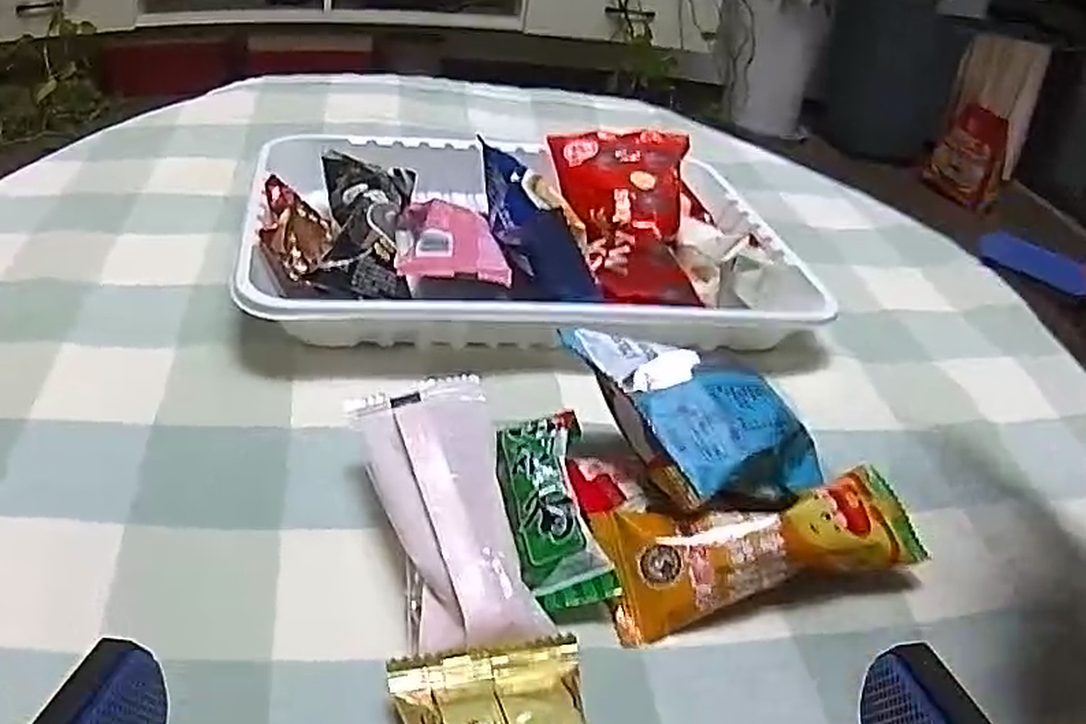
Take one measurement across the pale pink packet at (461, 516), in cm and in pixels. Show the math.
Physical size ≈ 3.6 cm
Endpoints: (396, 535), (504, 504)
Size in the image = √((504 − 396)² + (535 − 504)²) = 112 px
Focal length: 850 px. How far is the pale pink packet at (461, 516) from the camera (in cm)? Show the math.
Depth = focal length × physical size / size in the image = 850 × 3.6 / 112 = 27.3 cm
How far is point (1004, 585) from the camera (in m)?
0.301
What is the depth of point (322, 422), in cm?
34.0
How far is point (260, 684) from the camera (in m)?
0.236
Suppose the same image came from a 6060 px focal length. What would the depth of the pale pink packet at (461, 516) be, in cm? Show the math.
Depth = focal length × physical size / size in the image = 6060 × 3.6 / 112 = 194.8 cm
